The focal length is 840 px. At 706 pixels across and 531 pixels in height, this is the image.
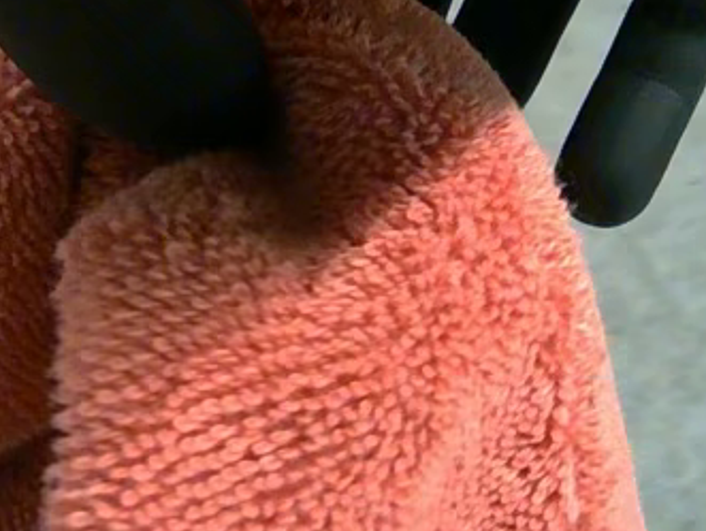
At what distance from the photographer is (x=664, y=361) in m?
0.678

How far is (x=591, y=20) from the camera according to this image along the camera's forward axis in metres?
0.646

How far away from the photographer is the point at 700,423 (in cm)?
68.0

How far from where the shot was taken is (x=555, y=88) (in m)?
0.662

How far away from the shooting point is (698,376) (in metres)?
0.674

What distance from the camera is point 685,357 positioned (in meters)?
0.674

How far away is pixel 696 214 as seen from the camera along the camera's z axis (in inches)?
25.70

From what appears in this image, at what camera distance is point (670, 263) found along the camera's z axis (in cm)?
66.4
